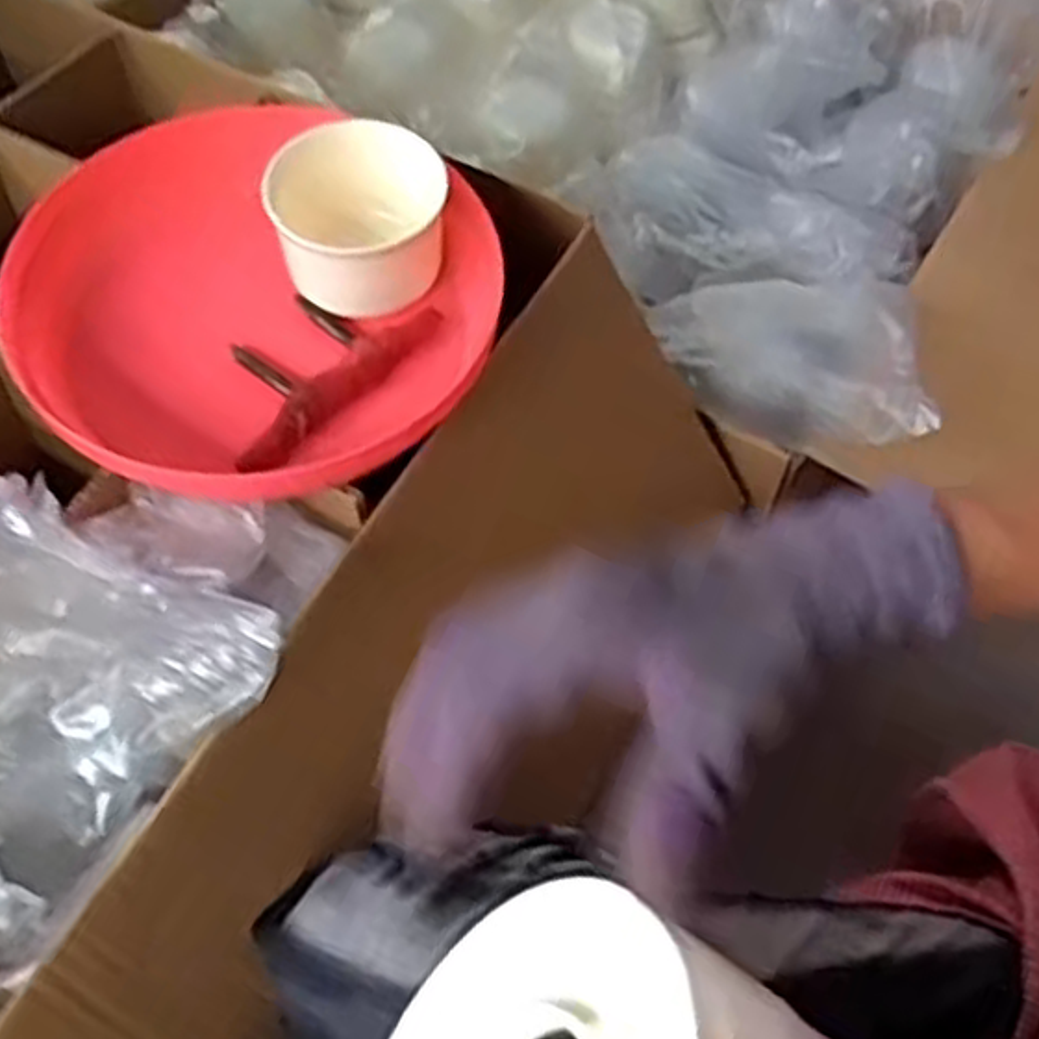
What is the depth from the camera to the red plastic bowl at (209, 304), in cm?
57.6
